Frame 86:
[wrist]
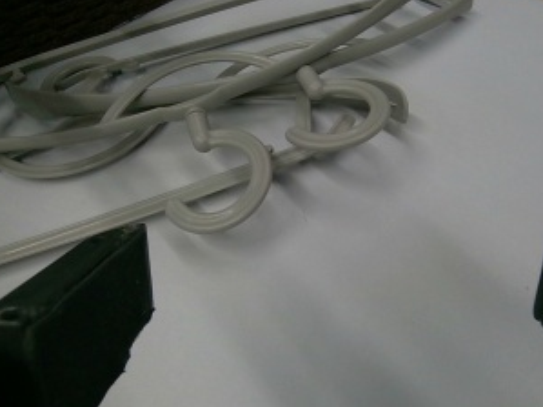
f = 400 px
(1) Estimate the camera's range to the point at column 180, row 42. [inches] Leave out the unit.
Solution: 13.9
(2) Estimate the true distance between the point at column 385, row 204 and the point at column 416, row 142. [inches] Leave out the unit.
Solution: 2.1
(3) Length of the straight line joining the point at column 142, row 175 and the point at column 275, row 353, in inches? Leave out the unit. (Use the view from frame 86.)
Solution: 5.8
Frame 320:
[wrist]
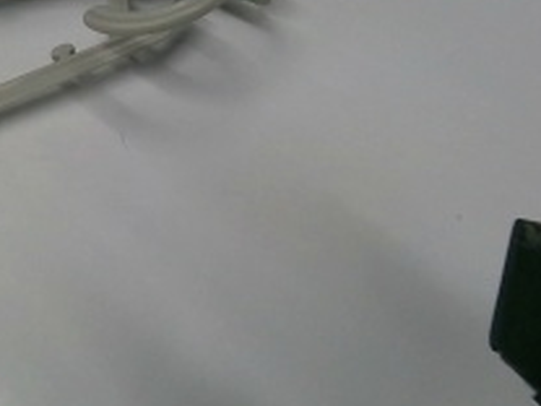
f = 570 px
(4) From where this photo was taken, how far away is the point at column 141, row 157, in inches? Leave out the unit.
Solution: 8.2
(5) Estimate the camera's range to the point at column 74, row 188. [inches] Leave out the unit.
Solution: 7.8
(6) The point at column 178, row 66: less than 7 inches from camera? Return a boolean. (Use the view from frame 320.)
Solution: false
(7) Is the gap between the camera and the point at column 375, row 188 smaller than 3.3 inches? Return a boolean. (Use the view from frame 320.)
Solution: false
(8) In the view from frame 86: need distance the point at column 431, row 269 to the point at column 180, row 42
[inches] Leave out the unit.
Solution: 11.2
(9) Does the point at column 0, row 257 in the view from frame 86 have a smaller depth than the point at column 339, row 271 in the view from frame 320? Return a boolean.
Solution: false
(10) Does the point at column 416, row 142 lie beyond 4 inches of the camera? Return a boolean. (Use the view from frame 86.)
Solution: true
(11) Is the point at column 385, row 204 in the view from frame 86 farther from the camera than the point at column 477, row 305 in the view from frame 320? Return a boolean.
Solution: true
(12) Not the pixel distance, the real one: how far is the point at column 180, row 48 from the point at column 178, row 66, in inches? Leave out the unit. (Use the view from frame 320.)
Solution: 0.5
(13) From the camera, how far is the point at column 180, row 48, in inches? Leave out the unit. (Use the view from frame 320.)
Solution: 9.6
